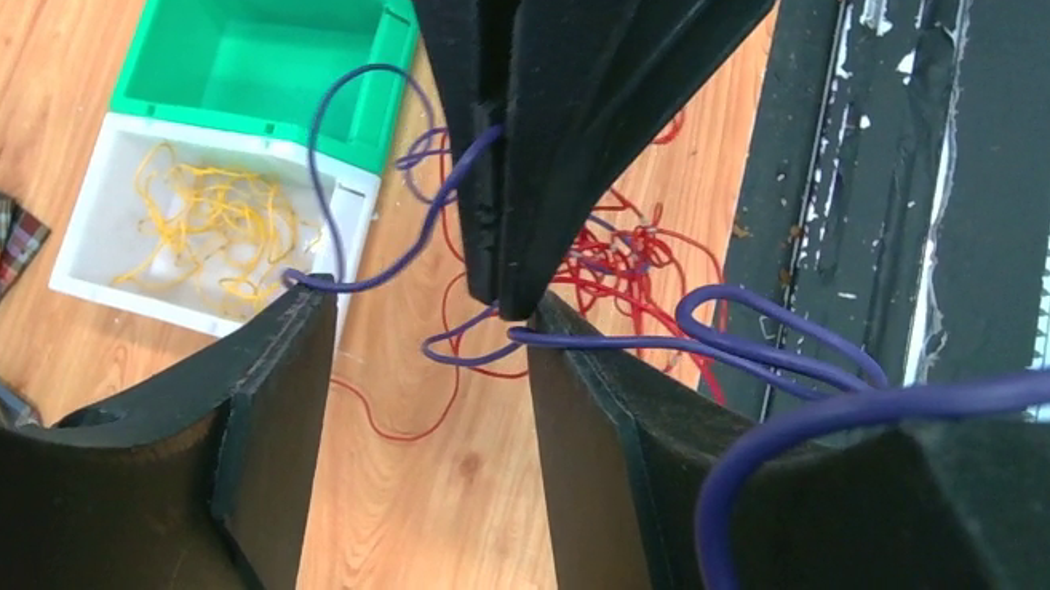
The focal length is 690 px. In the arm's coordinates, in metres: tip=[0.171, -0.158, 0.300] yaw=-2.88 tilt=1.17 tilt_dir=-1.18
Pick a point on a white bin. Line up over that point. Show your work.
White bin: at (98, 221)
Going straight down, the gripper lands at: (570, 372)
Offset right in the picture: about -0.293 m
Offset up in the picture: about 0.089 m
Picture right, in the arm's axes = (cos(yaw), sin(yaw)) = (cos(-2.88), sin(-2.88)) = (-0.966, -0.259)
Picture up, in the arm's axes = (-sin(yaw), cos(yaw)) = (0.259, -0.966)
Move = offset right * picture right + offset up * picture up = -0.293 * (-0.966, -0.259) + 0.089 * (0.259, -0.966) = (0.306, -0.010) m
Goal = tip + move = (0.171, -0.158) + (0.306, -0.010) = (0.477, -0.168) m
Length of the move = sqrt(0.306^2 + (-0.010)^2) = 0.306 m
Lined up before the move (within 0.02 m)? 0.306 >= 0.02, so no
